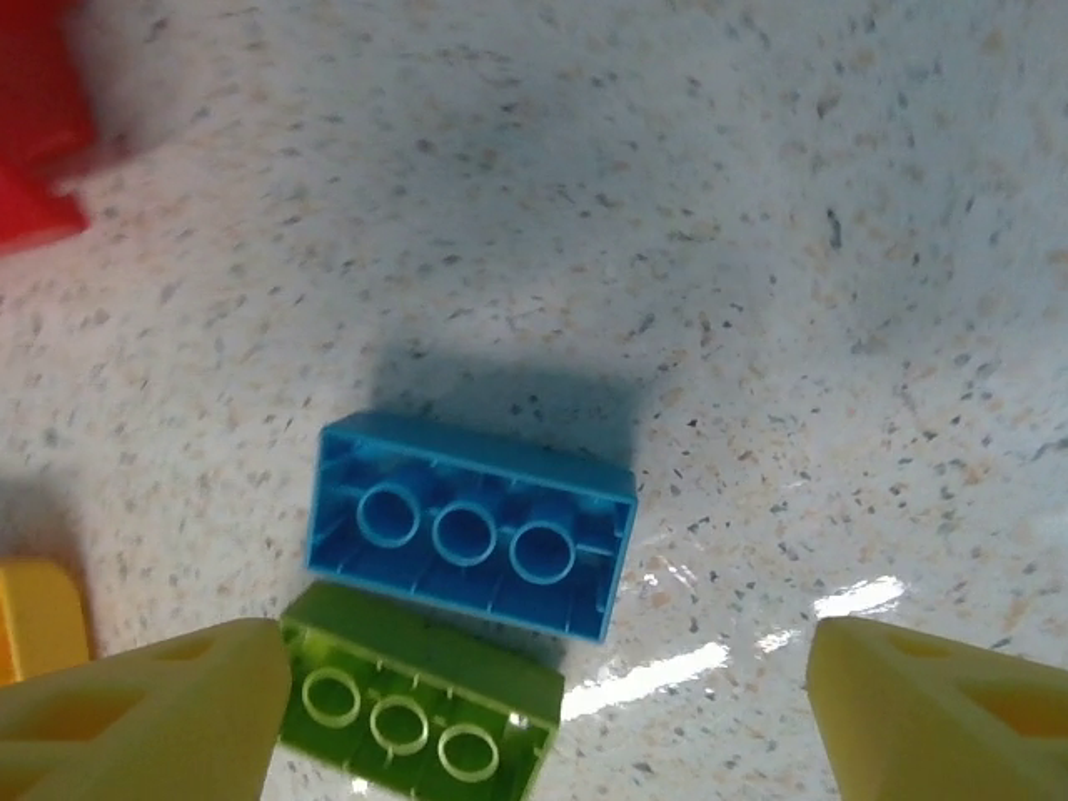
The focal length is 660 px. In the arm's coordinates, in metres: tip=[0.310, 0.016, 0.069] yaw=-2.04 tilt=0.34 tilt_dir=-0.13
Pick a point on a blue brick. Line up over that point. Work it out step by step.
Blue brick: at (471, 526)
Spot straight below the gripper: (567, 557)
Error right in the picture ≈ -0.020 m
Error up in the picture ≈ 0.004 m
Picture right, in the arm's axes = (cos(yaw), sin(yaw)) = (cos(-2.04), sin(-2.04)) = (-0.452, -0.892)
Picture up, in the arm's axes = (-sin(yaw), cos(yaw)) = (0.892, -0.452)
Move = error right × picture right + error up × picture up = -0.020 × (-0.452, -0.892) + 0.004 × (0.892, -0.452) = (0.013, 0.016) m
Target = tip + move = (0.310, 0.016) + (0.013, 0.016) = (0.323, 0.032) m
Length of the move = √(0.013² + 0.016²) = 0.021 m
Lined up to begin with (within 0.02 m)? 0.021 ≥ 0.02, so no
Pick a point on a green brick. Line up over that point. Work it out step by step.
Green brick: at (428, 715)
Spot straight below the gripper: (567, 557)
Error right in the picture ≈ -0.031 m
Error up in the picture ≈ -0.037 m
Picture right, in the arm's axes = (cos(yaw), sin(yaw)) = (cos(-2.04), sin(-2.04)) = (-0.452, -0.892)
Picture up, in the arm's axes = (-sin(yaw), cos(yaw)) = (0.892, -0.452)
Move = error right × picture right + error up × picture up = -0.031 × (-0.452, -0.892) + (-0.037) × (0.892, -0.452) = (-0.019, 0.044) m
Target = tip + move = (0.310, 0.016) + (-0.019, 0.044) = (0.291, 0.060) m
Length of the move = √((-0.019)² + 0.044²) = 0.048 m
Lined up to begin with (within 0.02 m)? 0.048 ≥ 0.02, so no
